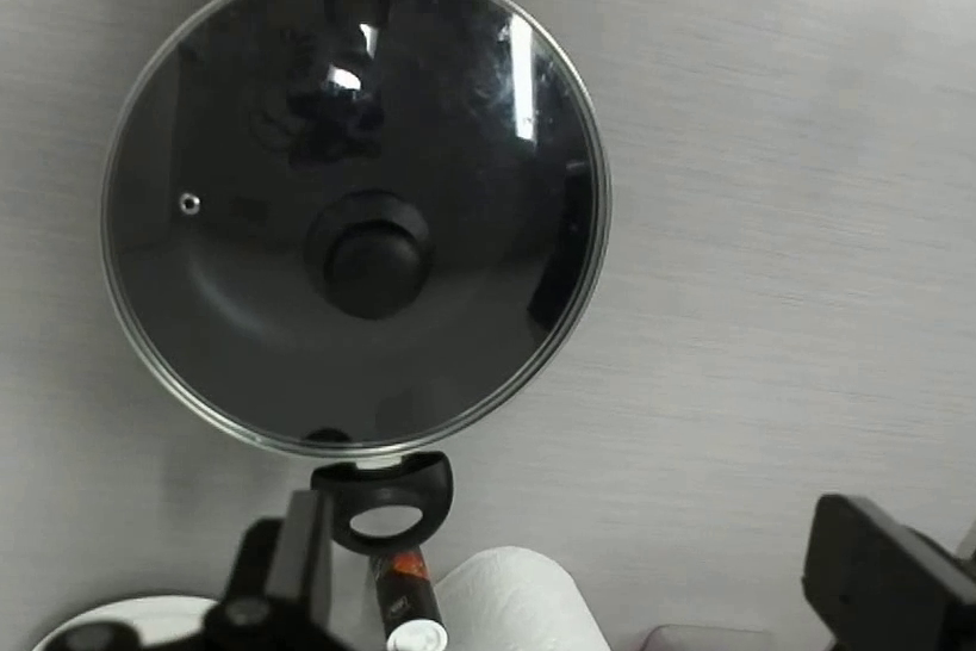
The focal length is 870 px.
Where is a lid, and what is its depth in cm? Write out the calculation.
Pixel: (269, 328)
Endpoints: (101, 227), (608, 227)
Size in the image = 608 - 101 = 507 px
True size ~ 24.6 cm
Distance from the camera = focal length * true size / size in the image = 870 * 24.6 / 507 = 42.2 cm
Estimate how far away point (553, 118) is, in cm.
40.8
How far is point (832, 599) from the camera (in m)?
0.153
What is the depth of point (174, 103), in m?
0.391
